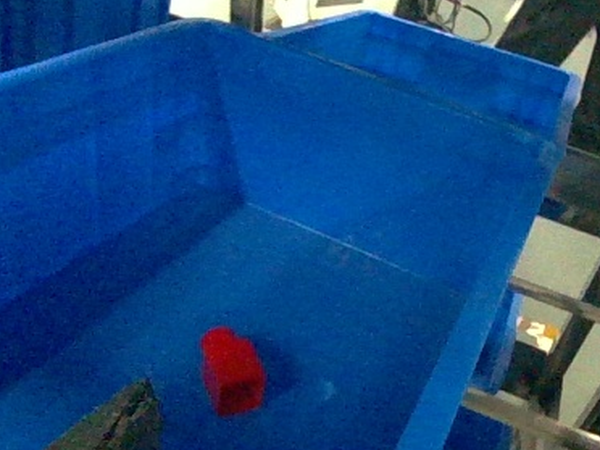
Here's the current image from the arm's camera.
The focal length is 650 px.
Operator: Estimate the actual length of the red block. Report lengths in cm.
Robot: 6.1 cm.
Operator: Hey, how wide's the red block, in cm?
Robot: 3.9 cm.
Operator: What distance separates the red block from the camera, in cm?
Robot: 42.2 cm.
